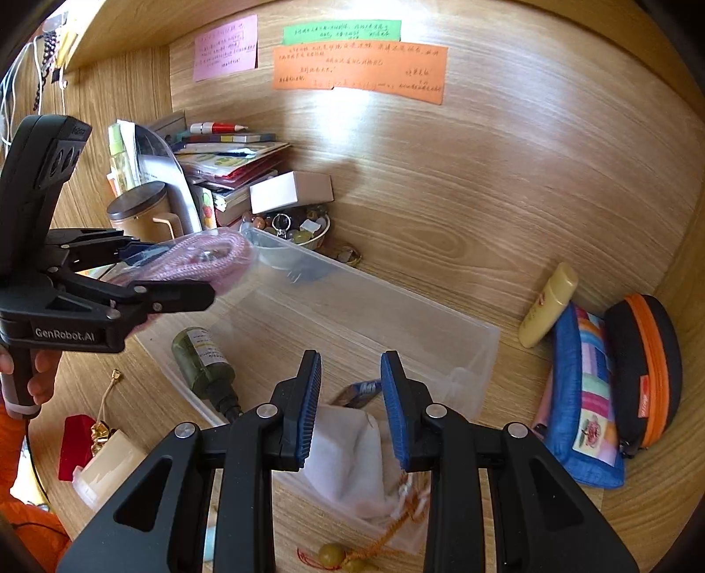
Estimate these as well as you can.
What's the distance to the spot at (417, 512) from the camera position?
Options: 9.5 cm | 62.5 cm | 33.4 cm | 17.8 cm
9.5 cm
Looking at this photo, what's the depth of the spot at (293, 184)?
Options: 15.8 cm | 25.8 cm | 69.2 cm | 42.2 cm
25.8 cm
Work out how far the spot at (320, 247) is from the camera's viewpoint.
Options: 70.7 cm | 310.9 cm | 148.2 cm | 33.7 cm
33.7 cm
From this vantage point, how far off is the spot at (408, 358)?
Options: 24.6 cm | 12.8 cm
24.6 cm
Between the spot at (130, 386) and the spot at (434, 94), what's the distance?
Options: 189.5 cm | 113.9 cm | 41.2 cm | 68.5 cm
41.2 cm
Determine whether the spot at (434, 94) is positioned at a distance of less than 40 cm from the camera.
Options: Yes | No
Yes
